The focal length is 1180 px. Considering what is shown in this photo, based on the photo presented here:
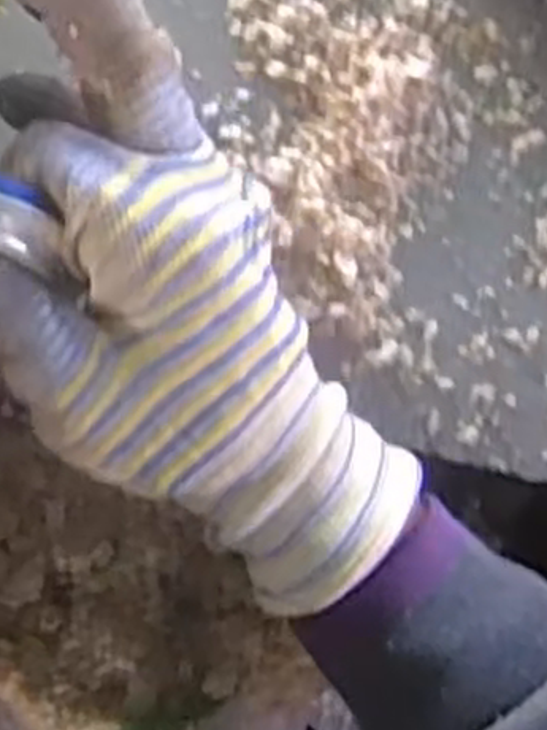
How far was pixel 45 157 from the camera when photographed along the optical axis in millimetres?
259

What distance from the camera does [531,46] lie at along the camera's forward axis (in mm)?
410

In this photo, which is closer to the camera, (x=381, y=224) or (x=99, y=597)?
(x=381, y=224)

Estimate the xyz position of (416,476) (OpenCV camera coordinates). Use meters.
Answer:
(0.037, 0.029, 0.309)

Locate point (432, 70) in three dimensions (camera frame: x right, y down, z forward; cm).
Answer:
(5.5, -10.1, 40.3)

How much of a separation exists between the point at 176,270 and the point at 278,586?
3.48 inches

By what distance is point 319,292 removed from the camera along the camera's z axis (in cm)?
39.6

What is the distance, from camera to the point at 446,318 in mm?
403

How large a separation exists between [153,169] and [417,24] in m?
0.175

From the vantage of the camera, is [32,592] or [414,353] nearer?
[414,353]

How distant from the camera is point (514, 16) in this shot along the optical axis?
409 mm

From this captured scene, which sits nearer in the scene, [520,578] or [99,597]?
[520,578]

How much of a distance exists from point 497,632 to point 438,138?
0.592 feet

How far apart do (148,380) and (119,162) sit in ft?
0.163

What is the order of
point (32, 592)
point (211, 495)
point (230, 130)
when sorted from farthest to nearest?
point (32, 592) → point (230, 130) → point (211, 495)

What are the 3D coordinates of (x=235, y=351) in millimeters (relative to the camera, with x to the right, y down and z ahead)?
(-9, -3, 272)

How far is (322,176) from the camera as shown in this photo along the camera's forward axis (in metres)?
0.395

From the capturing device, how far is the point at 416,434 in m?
0.400

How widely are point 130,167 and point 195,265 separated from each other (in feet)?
0.088

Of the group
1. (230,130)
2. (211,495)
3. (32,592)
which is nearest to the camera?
(211,495)

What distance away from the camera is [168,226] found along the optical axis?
0.261 m

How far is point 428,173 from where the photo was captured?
40.4 cm
